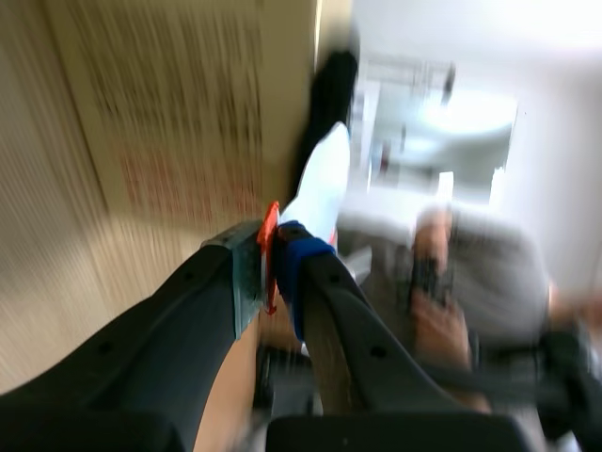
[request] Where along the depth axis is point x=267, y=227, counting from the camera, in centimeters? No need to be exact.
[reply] 11
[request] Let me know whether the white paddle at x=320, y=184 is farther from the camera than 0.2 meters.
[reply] No.
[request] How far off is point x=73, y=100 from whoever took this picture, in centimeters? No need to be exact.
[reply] 16
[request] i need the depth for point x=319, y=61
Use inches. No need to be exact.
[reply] 5
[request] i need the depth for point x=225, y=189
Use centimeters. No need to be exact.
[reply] 16
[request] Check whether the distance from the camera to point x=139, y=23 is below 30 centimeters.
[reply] Yes.
